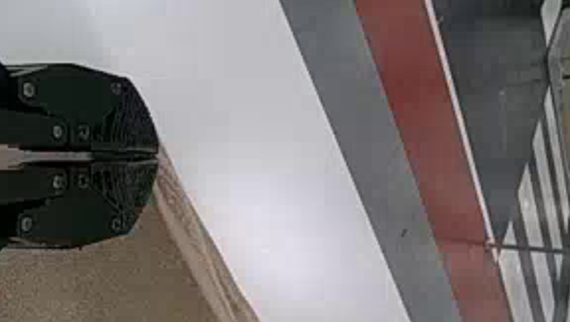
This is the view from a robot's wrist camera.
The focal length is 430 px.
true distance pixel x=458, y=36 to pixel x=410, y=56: 0.9 m
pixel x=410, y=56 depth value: 2.5 m
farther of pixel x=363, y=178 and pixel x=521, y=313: pixel x=521, y=313
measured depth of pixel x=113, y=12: 0.3 m
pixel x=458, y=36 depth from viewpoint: 3.1 m
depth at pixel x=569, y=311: 5.9 m
